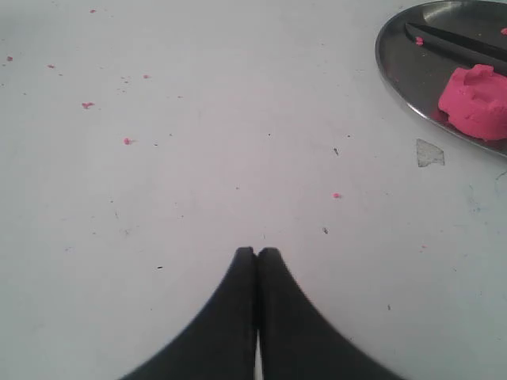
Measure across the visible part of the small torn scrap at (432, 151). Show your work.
True size ≈ 2.1 cm
Edges: (417, 153), (443, 151)
Apparent size = √((443 - 417)² + (153 - 151)²) = 26 px
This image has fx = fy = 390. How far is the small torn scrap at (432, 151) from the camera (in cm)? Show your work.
Distance from the camera = focal length × true size / apparent size = 390 × 2.1 / 26 = 31.5 cm
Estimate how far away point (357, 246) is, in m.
0.247
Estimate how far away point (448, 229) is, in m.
0.259
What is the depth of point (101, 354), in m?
0.200
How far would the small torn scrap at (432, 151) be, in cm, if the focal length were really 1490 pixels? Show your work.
Distance from the camera = focal length × true size / apparent size = 1490 × 2.1 / 26 = 120.3 cm
